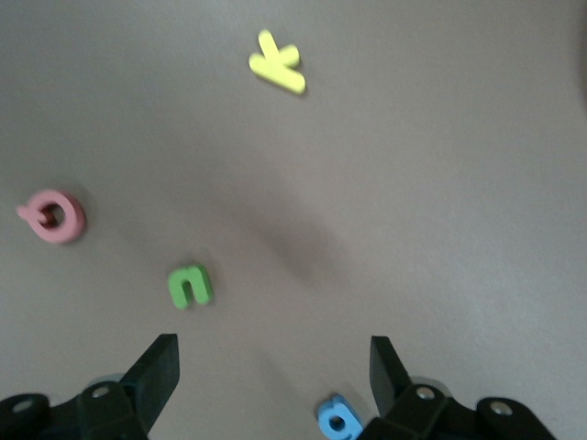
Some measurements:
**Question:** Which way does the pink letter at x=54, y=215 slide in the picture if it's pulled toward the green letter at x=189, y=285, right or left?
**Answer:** right

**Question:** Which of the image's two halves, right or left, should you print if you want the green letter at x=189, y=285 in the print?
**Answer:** left

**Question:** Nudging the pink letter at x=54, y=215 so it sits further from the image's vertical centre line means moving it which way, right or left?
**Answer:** left

